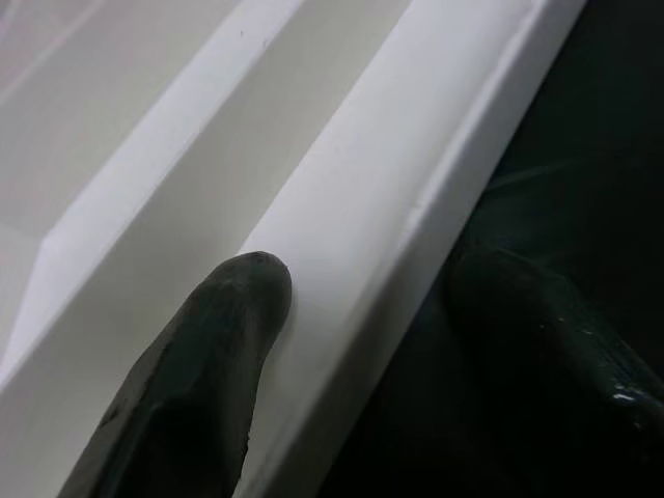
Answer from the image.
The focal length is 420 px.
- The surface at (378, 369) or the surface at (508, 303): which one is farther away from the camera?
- The surface at (378, 369), I'd say.
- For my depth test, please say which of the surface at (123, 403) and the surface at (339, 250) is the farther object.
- The farther one is the surface at (339, 250).
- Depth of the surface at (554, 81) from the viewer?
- Looks like 11.6 cm.
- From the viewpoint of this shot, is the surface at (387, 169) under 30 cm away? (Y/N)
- Y
